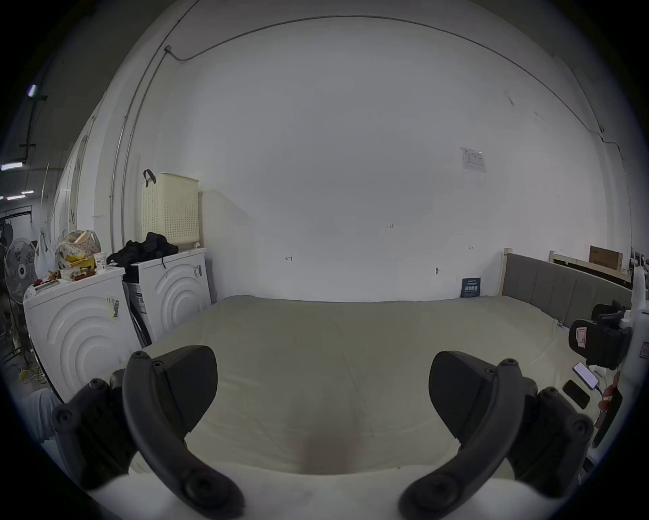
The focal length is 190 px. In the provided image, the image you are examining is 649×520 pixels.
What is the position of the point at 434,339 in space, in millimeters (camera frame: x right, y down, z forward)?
(460, 328, 672)

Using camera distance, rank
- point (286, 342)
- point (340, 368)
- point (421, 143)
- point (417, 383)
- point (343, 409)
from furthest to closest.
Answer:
point (421, 143) > point (286, 342) > point (340, 368) > point (417, 383) > point (343, 409)

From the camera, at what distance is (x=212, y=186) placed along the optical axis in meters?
1.210

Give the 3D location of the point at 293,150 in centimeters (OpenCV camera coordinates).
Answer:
(-20.3, -71.8, 110.6)

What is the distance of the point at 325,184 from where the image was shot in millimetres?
1122

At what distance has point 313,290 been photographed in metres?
1.243

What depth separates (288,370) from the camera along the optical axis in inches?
21.46

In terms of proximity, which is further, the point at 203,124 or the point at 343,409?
the point at 203,124

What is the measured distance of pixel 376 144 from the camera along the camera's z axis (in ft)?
3.405

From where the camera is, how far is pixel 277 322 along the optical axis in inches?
34.80

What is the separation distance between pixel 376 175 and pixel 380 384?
1081mm

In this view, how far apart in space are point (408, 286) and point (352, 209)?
0.613 metres

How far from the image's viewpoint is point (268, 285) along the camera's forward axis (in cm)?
127.8

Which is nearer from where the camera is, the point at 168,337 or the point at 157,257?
the point at 168,337

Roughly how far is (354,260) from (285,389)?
85.9 cm

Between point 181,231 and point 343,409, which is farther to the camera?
point 181,231

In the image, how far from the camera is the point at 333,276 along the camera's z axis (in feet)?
3.976

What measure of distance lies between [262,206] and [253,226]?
0.504 feet

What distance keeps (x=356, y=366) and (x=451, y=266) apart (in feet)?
3.204

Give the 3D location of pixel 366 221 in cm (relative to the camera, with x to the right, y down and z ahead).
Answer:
(25.4, -24.1, 113.1)

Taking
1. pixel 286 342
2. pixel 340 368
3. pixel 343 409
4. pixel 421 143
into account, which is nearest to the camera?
pixel 343 409

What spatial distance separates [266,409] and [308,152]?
1.292 m

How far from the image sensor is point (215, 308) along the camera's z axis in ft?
3.299
